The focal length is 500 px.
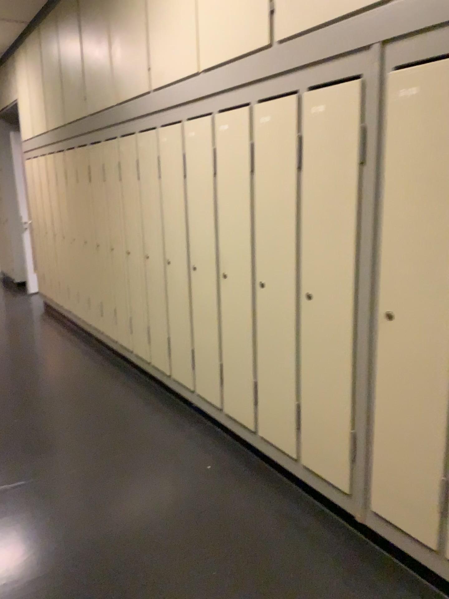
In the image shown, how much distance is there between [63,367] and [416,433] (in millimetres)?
3050

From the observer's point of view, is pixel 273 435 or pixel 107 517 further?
pixel 273 435

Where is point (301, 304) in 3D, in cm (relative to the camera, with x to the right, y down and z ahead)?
(33, 5, 210)

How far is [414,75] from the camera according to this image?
1.52 meters

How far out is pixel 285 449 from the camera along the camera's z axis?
2340 millimetres

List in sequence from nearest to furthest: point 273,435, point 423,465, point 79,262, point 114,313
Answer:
1. point 423,465
2. point 273,435
3. point 114,313
4. point 79,262

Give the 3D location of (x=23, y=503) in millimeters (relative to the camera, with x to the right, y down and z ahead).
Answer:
(-918, 964, 2281)

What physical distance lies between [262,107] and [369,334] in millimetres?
1076

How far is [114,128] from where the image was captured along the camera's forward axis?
356 cm

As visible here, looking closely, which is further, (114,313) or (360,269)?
(114,313)

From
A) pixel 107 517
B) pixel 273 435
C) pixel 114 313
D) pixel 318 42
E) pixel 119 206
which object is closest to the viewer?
pixel 318 42

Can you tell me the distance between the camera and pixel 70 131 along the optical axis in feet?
14.2

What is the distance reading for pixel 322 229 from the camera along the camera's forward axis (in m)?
1.94

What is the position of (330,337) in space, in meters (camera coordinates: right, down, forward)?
(0.43, 0.18, 1.99)

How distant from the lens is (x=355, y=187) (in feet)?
5.83

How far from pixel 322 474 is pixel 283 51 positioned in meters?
1.77

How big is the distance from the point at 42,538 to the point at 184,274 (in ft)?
5.05

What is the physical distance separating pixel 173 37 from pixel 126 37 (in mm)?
668

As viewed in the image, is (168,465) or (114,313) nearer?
(168,465)

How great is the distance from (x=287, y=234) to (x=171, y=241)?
1.11 m

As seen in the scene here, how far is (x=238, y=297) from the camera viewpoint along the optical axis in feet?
8.18

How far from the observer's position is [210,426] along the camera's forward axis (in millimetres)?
2994

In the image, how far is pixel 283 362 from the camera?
89.2 inches
